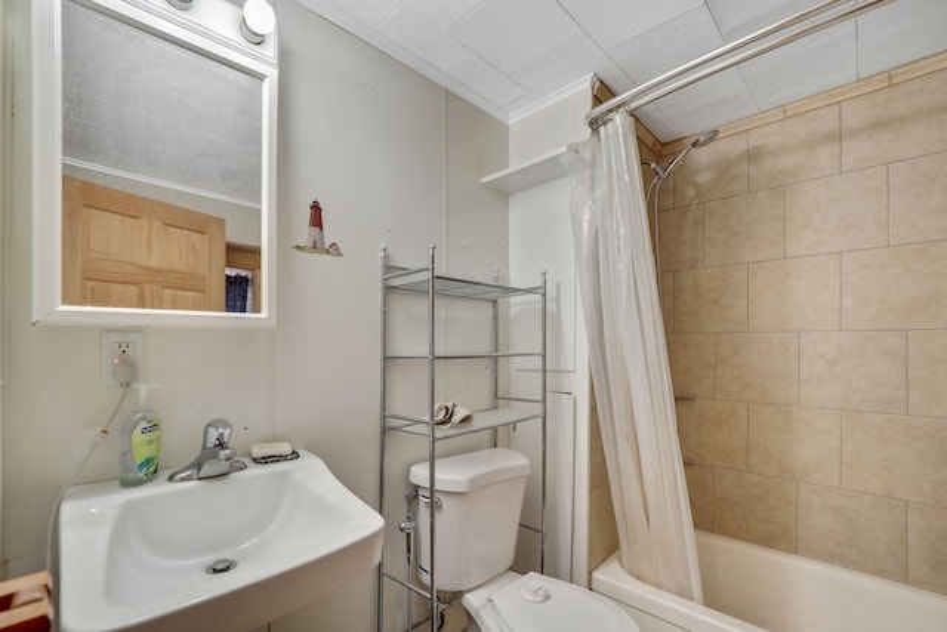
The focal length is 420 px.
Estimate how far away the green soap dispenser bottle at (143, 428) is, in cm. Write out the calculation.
Edge pixels: (143, 383), (137, 486)
Real size: about 22.2 cm
Size in the image = sqrt((143 - 137)^2 + (486 - 383)^2) = 103 px
Distance from the camera = focal length * real size / size in the image = 420 * 22.2 / 103 = 90.5 cm
